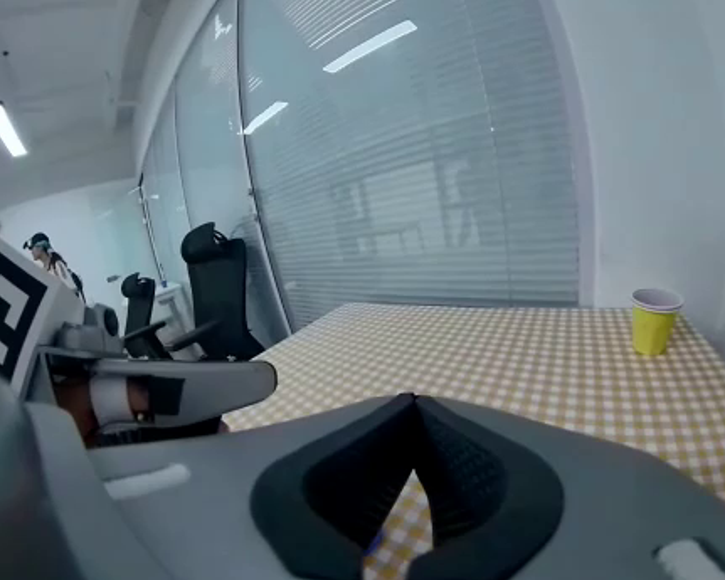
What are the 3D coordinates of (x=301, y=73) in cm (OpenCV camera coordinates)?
(-22.1, -66.6, 65.1)

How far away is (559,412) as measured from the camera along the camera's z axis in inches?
8.16

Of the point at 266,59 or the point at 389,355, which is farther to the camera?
the point at 266,59

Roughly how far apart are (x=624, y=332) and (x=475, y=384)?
26.5 centimetres

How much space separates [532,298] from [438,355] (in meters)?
0.27

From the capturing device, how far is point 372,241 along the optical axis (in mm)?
692

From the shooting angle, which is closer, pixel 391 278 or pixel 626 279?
pixel 626 279

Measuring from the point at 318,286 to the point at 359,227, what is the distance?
0.993 ft

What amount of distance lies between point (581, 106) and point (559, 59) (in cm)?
10.4

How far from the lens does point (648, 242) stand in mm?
258

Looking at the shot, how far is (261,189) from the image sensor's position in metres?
0.96

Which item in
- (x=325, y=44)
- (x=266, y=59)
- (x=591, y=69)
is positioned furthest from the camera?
(x=266, y=59)

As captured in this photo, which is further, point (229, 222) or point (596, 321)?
point (229, 222)

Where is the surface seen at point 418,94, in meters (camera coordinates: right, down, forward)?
(0.106, -0.436, 0.468)

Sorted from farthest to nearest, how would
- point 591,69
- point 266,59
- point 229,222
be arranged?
point 229,222 > point 266,59 > point 591,69

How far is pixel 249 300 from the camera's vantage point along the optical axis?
132.6cm

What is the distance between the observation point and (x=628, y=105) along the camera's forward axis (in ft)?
0.68

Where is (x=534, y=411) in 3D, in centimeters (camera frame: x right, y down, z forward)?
(18.2, 13.8, 22.5)

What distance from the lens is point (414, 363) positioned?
0.39m

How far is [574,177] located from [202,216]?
1802 mm

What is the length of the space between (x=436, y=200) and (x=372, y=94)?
1.054 feet

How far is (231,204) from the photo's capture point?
1152 mm

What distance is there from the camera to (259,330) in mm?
1375
